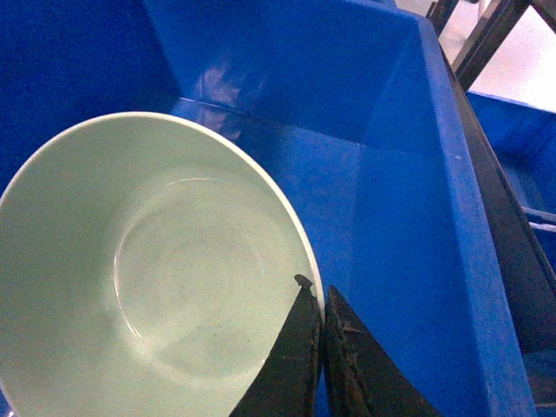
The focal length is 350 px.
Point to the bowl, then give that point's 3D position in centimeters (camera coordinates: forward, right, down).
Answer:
(155, 277), at (15.3, -5.2, 3.0)

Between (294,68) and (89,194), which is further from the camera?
(294,68)

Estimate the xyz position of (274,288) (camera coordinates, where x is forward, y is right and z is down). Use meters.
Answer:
(0.132, -0.001, 0.030)

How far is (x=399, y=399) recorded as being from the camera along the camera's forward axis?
0.202 feet

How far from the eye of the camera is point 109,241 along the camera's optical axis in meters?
0.15

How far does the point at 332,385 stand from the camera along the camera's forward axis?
3.23 inches

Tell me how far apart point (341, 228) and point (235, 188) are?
0.26m

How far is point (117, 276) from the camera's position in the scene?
15.4 centimetres

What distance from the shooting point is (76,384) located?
0.448 ft

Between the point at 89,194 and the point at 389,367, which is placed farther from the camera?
the point at 89,194

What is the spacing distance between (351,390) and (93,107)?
41.8 centimetres

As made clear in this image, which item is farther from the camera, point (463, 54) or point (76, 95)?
point (463, 54)

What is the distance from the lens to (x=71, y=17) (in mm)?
332

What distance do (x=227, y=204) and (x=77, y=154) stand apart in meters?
0.05

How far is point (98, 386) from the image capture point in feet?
0.46

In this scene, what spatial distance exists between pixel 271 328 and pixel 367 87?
359 millimetres

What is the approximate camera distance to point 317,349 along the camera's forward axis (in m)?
0.08

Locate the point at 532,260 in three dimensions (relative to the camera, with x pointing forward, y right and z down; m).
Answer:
(0.334, 0.244, 0.050)

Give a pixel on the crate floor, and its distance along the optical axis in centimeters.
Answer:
(349,197), 41.1 centimeters
